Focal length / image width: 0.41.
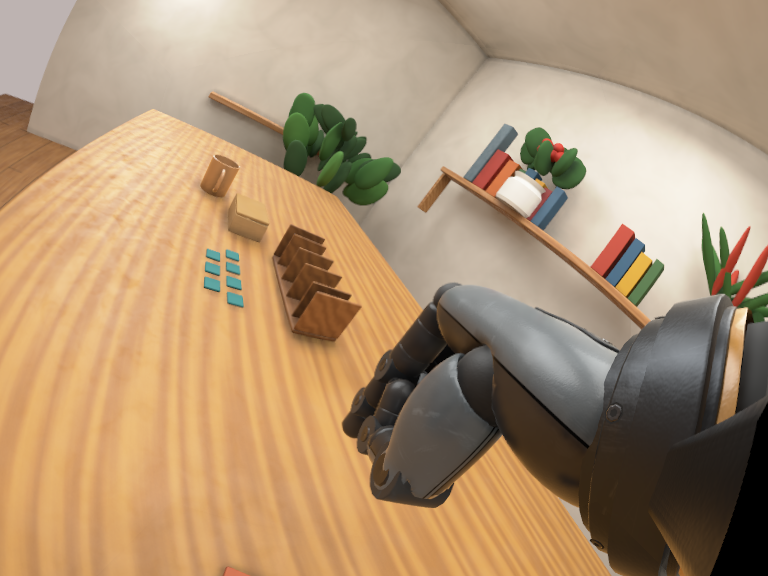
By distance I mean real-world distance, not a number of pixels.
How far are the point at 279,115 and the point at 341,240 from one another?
1751mm

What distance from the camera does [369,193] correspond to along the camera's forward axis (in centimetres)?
202.2

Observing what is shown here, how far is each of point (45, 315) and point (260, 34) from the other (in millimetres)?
2522

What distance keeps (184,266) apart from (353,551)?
1.705 feet

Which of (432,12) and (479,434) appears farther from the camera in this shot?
(432,12)

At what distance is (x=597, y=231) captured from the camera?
150.6 centimetres

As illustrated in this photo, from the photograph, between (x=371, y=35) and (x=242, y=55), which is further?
(x=371, y=35)

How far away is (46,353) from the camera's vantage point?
0.200 m

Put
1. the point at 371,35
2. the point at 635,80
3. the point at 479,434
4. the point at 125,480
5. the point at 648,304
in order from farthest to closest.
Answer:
the point at 371,35 → the point at 635,80 → the point at 648,304 → the point at 125,480 → the point at 479,434

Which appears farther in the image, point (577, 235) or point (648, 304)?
point (577, 235)

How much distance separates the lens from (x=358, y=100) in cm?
240.6

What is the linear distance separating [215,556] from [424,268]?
2.319 m

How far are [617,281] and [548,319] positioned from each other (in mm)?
1484

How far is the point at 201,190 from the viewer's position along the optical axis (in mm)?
766

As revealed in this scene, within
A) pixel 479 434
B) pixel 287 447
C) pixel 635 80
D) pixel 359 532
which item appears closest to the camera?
pixel 479 434

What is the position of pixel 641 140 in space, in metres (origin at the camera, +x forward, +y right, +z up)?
(1.345, 1.595, 0.914)

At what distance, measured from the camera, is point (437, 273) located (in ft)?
7.593

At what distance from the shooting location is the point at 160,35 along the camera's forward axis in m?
1.367

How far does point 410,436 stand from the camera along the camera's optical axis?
87 millimetres

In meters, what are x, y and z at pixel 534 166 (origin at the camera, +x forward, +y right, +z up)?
(1.565, 0.855, 0.690)

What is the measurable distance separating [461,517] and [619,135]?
7.231ft

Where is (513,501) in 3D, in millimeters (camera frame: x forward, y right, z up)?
(506, 265, -437)

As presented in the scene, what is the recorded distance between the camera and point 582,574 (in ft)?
1.240
